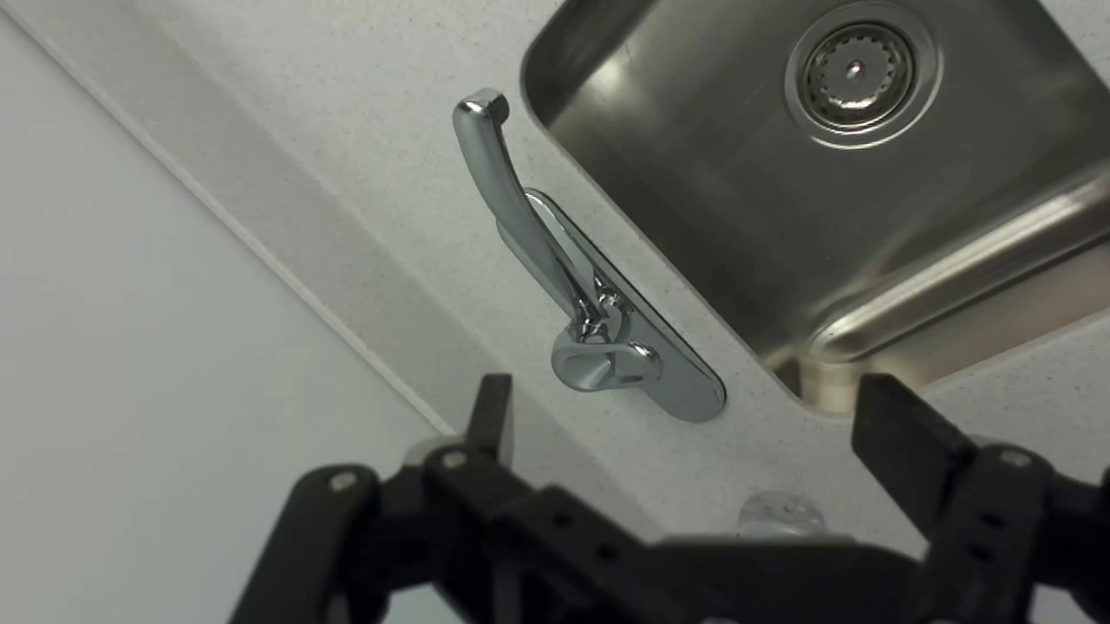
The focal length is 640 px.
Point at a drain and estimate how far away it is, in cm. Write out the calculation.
Position in the image: (857, 74)
Edges: (811, 53), (905, 100)
Size in pixels = √((905 − 811)² + (100 − 53)²) = 105 px
Actual size ≈ 8.5 cm
Depth = focal length × actual size / size in pixels = 640 × 8.5 / 105 = 51.8 cm
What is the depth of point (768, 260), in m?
0.62
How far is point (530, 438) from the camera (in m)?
0.60
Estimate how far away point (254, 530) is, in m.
0.43
